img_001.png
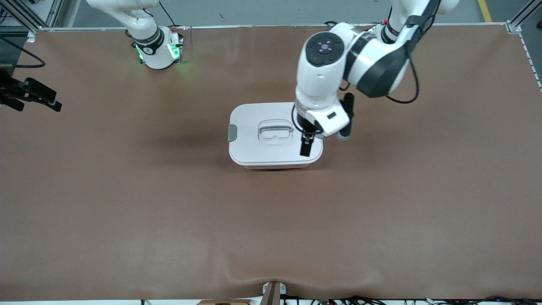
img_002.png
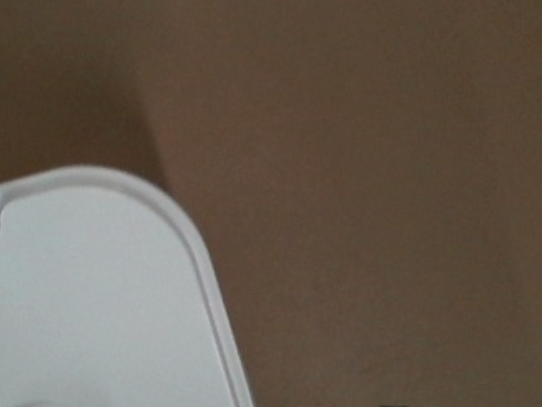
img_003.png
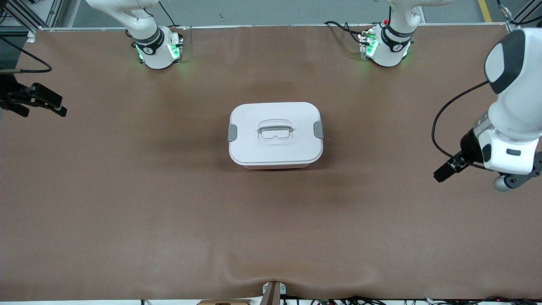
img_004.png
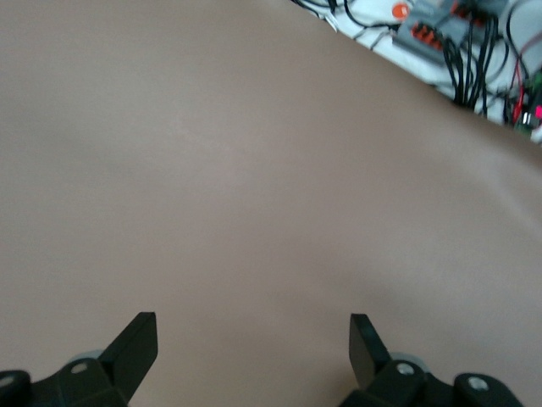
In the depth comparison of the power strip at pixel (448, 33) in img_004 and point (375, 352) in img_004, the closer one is point (375, 352) in img_004.
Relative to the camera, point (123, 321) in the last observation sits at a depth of 53.3cm.
